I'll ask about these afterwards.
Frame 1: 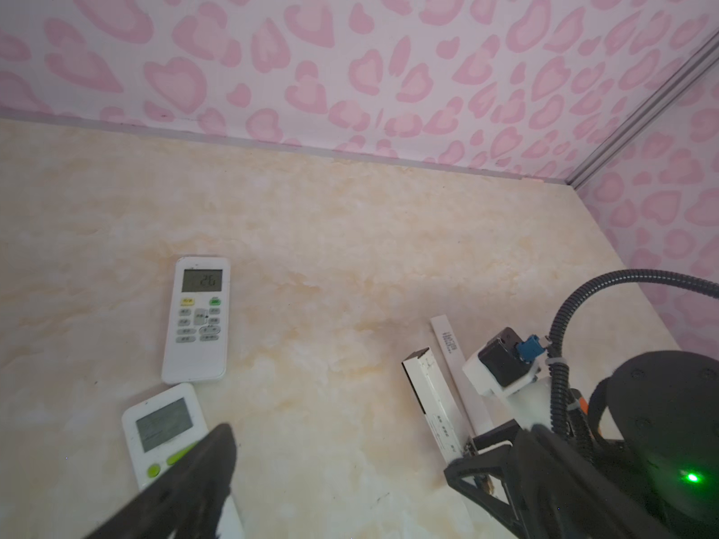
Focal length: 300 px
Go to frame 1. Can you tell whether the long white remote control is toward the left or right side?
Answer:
left
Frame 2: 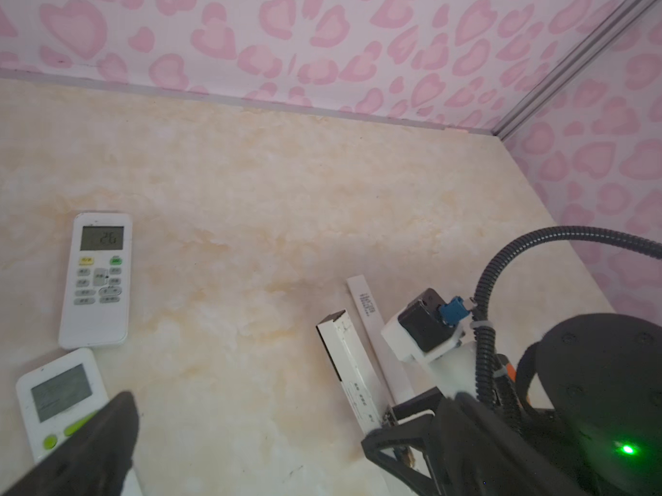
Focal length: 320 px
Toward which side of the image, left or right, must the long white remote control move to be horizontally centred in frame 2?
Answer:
right
